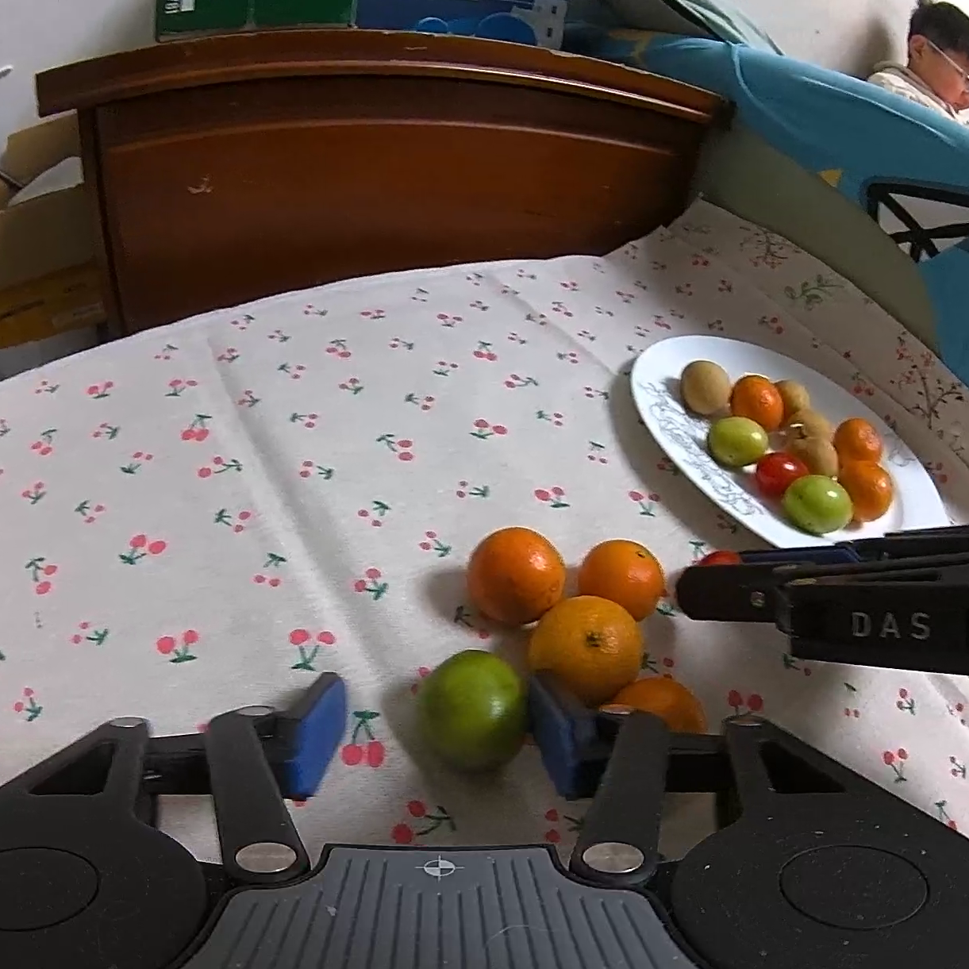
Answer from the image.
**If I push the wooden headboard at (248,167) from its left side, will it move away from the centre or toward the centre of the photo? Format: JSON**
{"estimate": "toward the centre"}

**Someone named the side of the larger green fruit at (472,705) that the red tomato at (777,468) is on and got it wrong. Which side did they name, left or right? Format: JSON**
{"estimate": "left"}

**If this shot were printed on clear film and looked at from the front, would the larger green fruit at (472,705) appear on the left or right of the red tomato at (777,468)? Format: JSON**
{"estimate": "left"}

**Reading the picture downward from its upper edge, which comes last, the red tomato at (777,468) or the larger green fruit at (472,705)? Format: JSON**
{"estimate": "the larger green fruit"}

